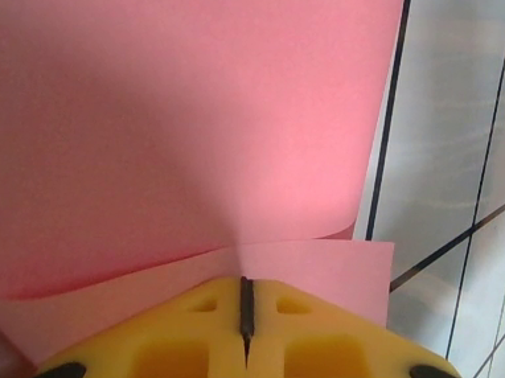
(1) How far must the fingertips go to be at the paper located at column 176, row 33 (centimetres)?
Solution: 5.1
